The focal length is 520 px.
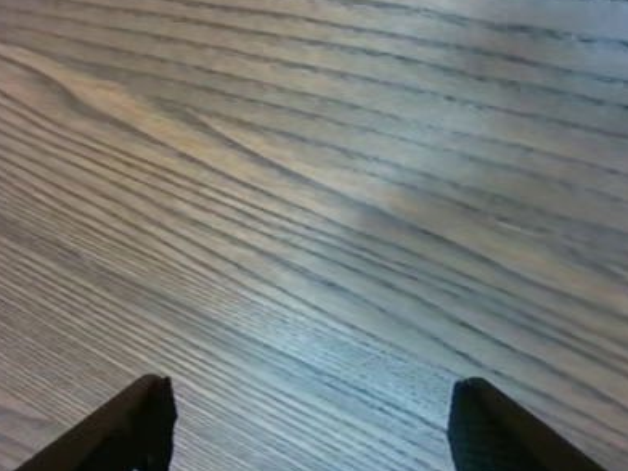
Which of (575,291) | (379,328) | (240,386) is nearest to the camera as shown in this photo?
(575,291)

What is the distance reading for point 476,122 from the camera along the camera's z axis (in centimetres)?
15.0

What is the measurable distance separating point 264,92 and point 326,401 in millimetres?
112

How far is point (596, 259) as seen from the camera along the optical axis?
15.0 cm

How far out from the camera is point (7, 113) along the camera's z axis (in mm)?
209

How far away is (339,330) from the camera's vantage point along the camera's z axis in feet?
0.604

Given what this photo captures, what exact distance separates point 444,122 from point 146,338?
0.145m

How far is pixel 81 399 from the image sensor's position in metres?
0.239

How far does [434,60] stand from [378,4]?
0.024 meters

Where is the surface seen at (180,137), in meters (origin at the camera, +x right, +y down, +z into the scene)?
(-0.048, -0.035, 0.185)

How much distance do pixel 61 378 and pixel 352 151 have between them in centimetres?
17.4

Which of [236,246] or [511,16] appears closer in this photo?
[511,16]

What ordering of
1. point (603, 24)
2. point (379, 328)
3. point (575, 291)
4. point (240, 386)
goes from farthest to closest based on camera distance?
point (240, 386), point (379, 328), point (575, 291), point (603, 24)

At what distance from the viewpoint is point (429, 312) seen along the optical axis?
0.171 metres

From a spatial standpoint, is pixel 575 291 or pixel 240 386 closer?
pixel 575 291

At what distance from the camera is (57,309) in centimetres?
22.9

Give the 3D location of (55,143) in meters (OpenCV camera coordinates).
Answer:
(-0.103, -0.037, 0.205)

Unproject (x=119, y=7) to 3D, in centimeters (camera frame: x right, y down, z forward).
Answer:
(-6.9, -8.1, 17.9)

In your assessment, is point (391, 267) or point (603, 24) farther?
point (391, 267)

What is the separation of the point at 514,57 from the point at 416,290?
7.6cm

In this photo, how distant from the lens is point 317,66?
6.37 inches

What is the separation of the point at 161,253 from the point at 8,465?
0.165 meters

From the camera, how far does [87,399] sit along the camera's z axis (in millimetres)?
237
